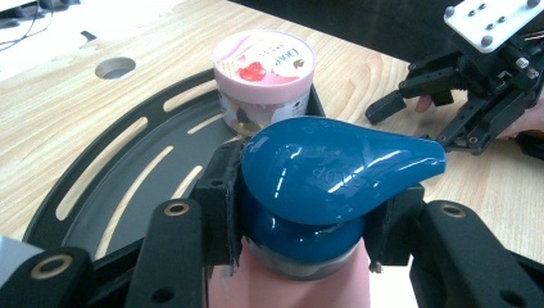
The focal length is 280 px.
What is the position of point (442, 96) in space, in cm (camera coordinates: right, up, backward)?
(17.6, 6.0, -28.8)

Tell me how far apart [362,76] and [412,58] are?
3.031 ft

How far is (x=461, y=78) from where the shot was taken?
0.828 ft

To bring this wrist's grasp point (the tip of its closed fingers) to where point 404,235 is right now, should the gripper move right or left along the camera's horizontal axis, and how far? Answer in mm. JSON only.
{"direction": "right", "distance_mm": 29}

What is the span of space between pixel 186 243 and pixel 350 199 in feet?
0.139

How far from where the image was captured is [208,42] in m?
0.408

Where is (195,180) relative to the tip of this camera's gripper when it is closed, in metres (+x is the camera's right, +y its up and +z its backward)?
(-0.079, -0.016, -0.140)

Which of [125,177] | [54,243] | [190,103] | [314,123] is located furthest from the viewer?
[190,103]

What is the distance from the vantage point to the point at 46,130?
0.288 meters

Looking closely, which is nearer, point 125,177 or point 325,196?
point 325,196

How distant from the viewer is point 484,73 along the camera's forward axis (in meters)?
0.227

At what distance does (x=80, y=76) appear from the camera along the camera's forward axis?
348 millimetres

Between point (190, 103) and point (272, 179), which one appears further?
point (190, 103)

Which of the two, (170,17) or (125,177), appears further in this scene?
(170,17)

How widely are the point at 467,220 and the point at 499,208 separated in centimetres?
24.3

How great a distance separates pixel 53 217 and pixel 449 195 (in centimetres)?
33.3

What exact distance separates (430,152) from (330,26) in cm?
135.3

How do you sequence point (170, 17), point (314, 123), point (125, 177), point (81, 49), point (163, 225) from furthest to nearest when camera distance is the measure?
point (170, 17)
point (81, 49)
point (125, 177)
point (314, 123)
point (163, 225)

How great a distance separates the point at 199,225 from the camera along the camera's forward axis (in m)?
0.066

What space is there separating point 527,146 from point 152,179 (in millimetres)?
380

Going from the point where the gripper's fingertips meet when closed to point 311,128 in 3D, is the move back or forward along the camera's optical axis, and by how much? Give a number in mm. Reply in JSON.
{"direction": "back", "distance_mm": 27}

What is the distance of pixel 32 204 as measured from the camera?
0.234m

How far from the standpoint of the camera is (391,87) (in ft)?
1.166

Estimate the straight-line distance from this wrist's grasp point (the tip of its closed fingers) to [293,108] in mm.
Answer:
157

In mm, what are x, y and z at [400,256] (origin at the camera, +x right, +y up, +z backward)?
(38, -30, -82)

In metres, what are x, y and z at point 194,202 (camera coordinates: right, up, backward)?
(-0.021, -0.013, -0.075)

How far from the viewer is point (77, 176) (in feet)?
0.760
